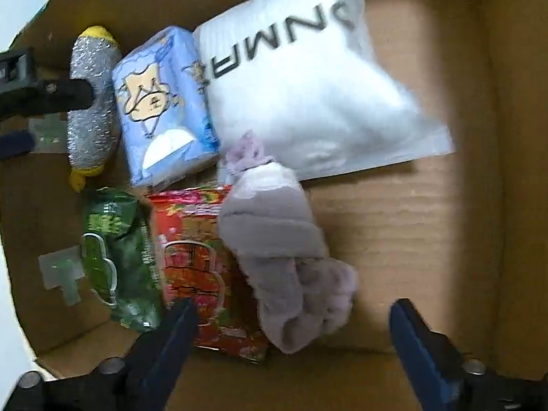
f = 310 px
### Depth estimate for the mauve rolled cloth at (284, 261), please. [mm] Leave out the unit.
135

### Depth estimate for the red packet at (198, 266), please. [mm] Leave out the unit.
182

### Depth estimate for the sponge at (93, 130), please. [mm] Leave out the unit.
200

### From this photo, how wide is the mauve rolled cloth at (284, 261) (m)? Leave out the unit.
0.040

